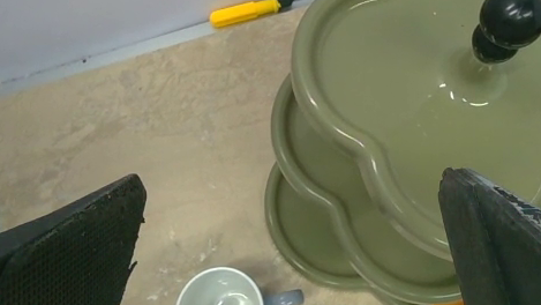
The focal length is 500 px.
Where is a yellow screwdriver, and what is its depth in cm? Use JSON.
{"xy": [245, 10], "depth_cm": 58.8}
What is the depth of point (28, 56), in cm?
54.9
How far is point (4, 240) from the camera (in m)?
0.091
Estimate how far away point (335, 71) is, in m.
0.282
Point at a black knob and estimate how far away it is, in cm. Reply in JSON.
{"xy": [513, 16], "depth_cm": 22.1}
